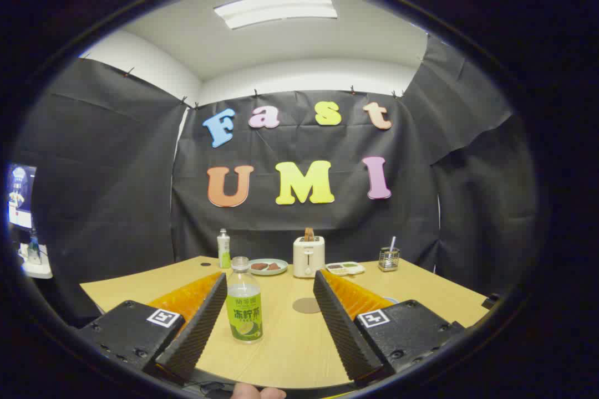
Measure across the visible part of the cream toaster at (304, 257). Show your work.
Real size ≈ 11.3 cm
Edges: (293, 257), (324, 257)
Apparent size = 324 - 293 = 31 px
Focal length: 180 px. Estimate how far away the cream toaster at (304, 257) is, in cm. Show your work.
Distance = focal length * real size / apparent size = 180 * 11.3 / 31 = 65.6 cm
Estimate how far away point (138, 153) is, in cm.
74.0
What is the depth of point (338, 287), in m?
0.112
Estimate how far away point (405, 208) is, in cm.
86.3
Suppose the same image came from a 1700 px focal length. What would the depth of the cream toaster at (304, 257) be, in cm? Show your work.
Distance = focal length * real size / apparent size = 1700 * 11.3 / 31 = 619.7 cm
